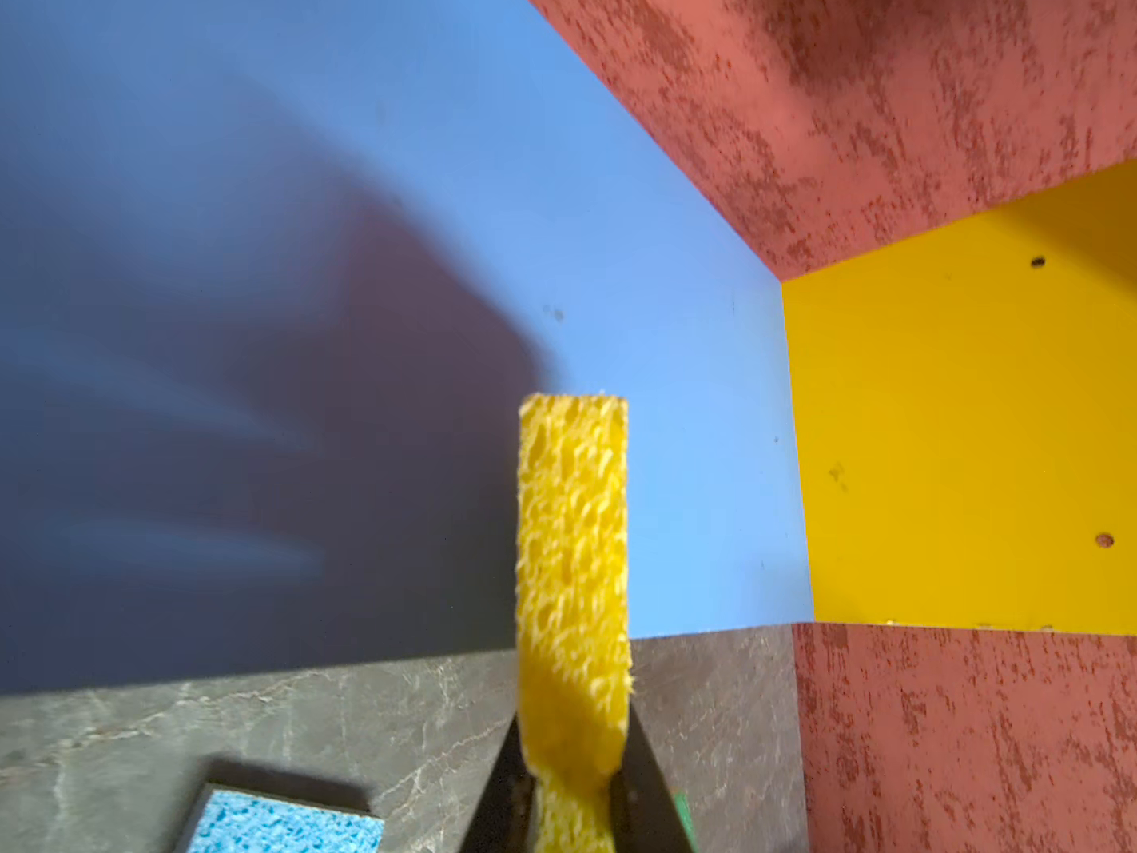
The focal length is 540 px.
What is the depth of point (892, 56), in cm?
33.9
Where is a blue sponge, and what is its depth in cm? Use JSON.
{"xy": [269, 851], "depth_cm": 20.3}
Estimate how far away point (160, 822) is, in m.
0.19
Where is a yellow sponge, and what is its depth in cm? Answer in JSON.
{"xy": [573, 514], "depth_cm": 7.3}
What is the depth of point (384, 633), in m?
0.11
